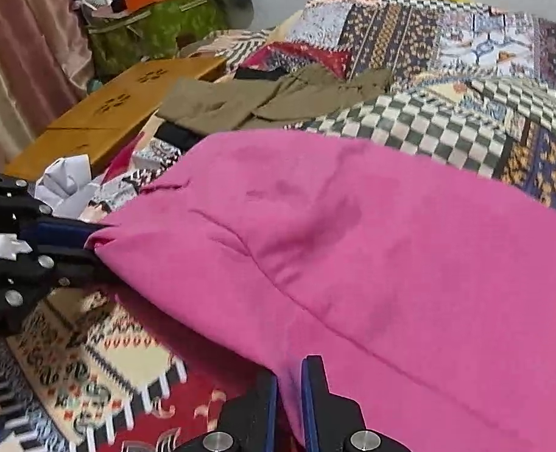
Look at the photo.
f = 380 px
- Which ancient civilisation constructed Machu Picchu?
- Machu Picchu was constructed by the Inca civilisation.
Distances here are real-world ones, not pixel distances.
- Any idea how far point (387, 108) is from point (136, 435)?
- My estimate is 0.334 m.
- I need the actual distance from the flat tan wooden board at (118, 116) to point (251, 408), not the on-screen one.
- I'd say 0.752 m.
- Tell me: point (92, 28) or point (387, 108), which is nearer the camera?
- I'd say point (387, 108).
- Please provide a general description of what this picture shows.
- The picture shows black grippers near a large piece of pink fabric on a surface with a multicoloured patterned cover, with folded brownish cloth and a wooden board behind it.
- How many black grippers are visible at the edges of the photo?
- Two grippers
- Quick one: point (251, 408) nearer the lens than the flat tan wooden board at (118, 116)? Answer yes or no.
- yes
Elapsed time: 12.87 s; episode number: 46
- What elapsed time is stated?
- The stated elapsed time is 12.87 s.
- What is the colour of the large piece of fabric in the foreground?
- Pink
